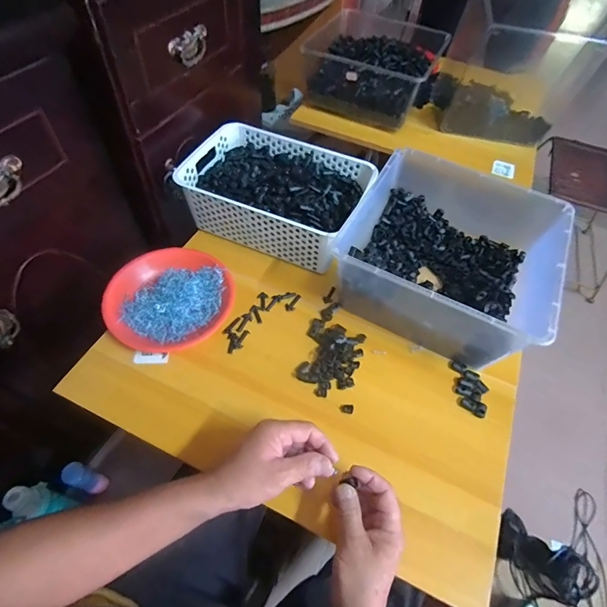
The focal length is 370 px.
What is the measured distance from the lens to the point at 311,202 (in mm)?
644

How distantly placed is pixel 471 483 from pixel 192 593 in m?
0.373

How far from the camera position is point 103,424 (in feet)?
2.758

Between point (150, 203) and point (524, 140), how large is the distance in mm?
907

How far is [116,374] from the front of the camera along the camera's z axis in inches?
20.77

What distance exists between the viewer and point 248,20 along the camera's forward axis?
0.684 m

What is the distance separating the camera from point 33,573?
0.327 metres

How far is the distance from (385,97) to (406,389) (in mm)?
705

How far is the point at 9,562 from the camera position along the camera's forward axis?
32.1 cm

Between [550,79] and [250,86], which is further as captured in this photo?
[550,79]

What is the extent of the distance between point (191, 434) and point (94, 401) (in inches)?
5.54

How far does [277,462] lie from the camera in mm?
376

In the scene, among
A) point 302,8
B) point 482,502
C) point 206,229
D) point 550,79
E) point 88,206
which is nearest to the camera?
point 482,502

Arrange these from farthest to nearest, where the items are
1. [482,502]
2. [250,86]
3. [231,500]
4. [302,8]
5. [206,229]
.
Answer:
[302,8] > [250,86] > [206,229] > [482,502] > [231,500]

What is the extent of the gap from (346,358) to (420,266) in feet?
0.783

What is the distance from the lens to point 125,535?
0.348 metres

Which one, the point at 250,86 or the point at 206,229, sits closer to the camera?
the point at 206,229

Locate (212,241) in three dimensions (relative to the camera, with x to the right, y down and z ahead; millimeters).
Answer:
(-170, -116, 701)

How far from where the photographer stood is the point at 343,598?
1.145 feet

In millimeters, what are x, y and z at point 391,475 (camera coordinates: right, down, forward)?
(119, 231, 504)

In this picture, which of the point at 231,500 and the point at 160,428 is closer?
the point at 231,500

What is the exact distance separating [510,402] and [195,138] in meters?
0.696

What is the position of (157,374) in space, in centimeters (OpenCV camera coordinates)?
(-21.0, 10.2, 53.8)
